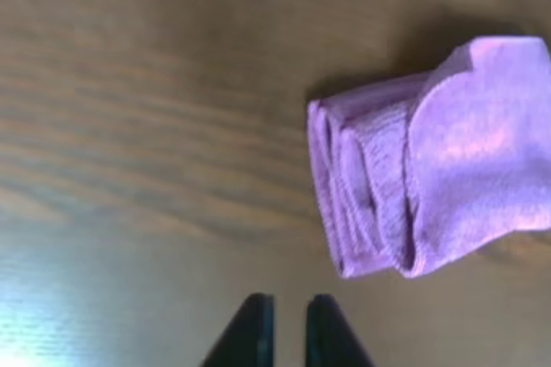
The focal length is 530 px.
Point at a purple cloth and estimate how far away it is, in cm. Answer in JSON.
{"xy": [439, 153], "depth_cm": 28.5}
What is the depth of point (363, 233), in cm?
28.4
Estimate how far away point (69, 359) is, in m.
0.264
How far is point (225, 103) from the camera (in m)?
0.290
